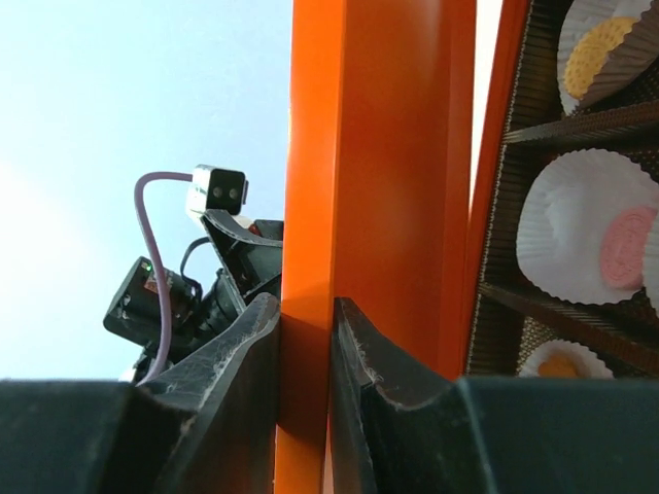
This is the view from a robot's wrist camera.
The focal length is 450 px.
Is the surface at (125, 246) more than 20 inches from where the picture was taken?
yes
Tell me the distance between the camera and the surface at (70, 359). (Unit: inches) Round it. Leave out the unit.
31
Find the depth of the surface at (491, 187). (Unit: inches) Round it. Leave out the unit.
13
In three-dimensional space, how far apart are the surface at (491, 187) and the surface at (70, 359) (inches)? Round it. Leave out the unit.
31
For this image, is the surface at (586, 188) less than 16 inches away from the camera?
yes
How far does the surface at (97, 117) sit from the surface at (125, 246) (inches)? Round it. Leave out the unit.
9
